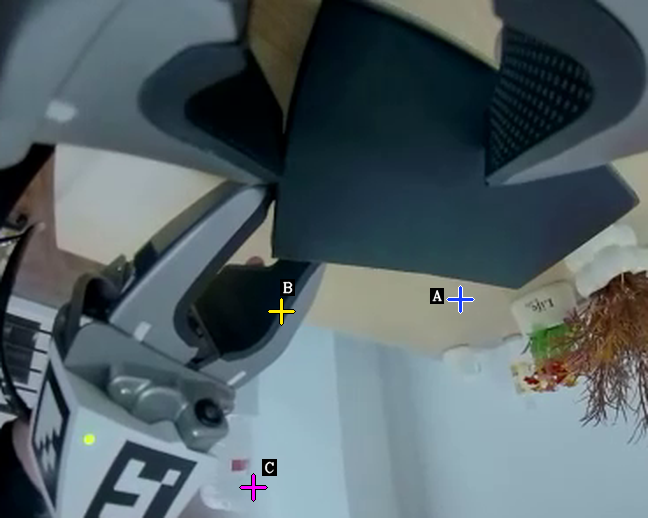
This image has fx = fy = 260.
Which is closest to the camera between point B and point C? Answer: point B
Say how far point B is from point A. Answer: 374 mm
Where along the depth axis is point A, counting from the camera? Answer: 425 mm
